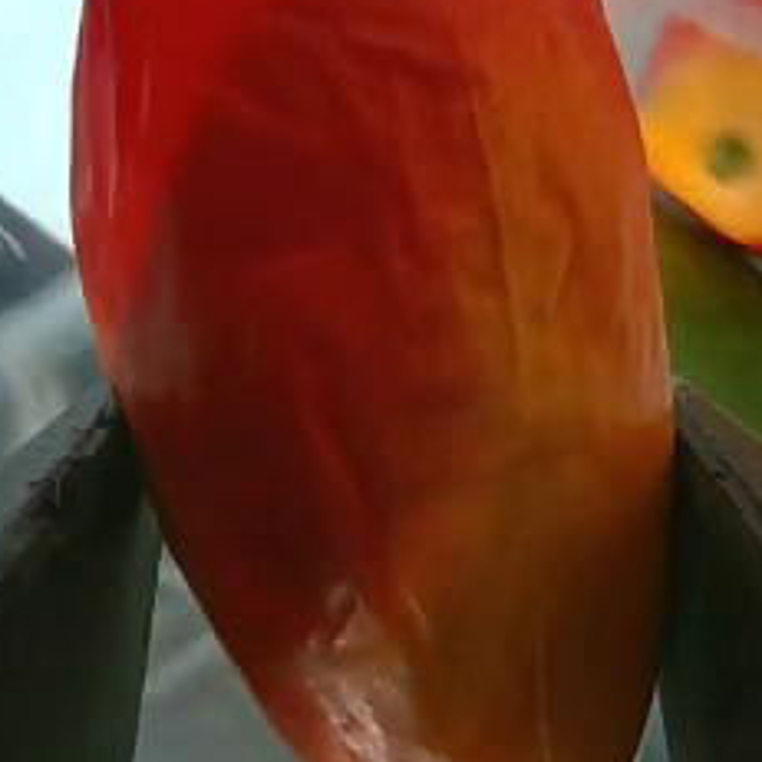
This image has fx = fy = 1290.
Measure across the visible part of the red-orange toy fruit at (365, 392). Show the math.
True size ≈ 5.1 cm
Edges: (117, 392), (671, 392)
Apparent size = 671 - 117 = 554 px
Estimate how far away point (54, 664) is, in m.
0.098
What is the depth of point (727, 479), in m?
0.106
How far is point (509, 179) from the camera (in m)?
0.110
